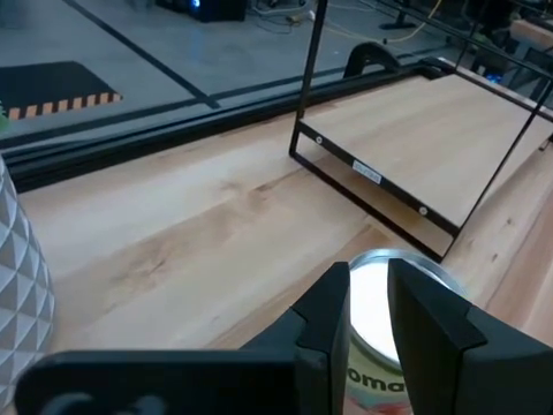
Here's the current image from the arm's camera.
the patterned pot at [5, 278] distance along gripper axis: 43mm
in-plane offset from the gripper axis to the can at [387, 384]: 13mm to the right; 68mm down
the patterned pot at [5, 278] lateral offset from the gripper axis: 152mm to the left
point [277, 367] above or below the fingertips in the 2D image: below
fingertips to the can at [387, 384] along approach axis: 27mm
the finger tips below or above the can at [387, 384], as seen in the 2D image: above
